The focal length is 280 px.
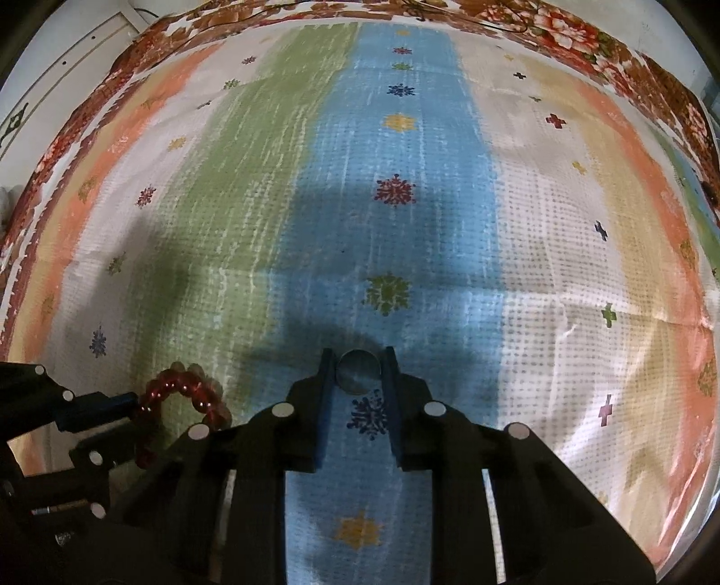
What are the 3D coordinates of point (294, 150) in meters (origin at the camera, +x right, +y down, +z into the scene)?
(-0.043, -0.094, 0.163)

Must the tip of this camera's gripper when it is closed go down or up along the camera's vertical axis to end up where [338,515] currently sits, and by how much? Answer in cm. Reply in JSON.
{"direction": "down", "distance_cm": 6.6}

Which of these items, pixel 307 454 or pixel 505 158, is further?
pixel 505 158

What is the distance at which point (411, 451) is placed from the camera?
0.067 m

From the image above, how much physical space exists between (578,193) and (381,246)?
0.153 metres

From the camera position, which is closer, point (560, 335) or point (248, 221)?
point (560, 335)

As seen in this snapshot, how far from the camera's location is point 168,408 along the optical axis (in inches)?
4.50

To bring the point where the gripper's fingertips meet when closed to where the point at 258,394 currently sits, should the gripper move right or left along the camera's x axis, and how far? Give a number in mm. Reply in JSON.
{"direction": "left", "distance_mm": 48}

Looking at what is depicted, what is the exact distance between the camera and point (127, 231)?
15.2 centimetres

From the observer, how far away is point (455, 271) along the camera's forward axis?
129 mm

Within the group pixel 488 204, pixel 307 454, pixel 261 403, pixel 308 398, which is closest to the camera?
pixel 307 454

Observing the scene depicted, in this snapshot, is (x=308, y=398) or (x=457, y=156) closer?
(x=308, y=398)

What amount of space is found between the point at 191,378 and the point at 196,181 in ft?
0.441

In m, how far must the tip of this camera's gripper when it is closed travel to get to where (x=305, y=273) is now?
0.053

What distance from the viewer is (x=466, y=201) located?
0.142 m

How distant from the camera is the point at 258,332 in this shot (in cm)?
12.6

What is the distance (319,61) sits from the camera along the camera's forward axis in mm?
214

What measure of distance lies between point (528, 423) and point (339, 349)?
9.9 cm

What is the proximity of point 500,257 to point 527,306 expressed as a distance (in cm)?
2.9

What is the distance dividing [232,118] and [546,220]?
0.252 m

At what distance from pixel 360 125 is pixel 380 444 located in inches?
7.54

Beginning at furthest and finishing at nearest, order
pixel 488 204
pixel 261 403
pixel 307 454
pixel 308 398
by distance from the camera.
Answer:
pixel 488 204 → pixel 261 403 → pixel 308 398 → pixel 307 454

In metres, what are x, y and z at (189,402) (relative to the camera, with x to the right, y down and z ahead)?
(-0.089, 0.058, 0.115)

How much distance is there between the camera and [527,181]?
14.5cm

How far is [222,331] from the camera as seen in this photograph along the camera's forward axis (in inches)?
4.97

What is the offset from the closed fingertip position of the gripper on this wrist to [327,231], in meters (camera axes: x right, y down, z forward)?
(-0.018, -0.067, 0.011)

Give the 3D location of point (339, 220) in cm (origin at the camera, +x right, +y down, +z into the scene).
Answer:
(-1.1, -3.7, 14.2)
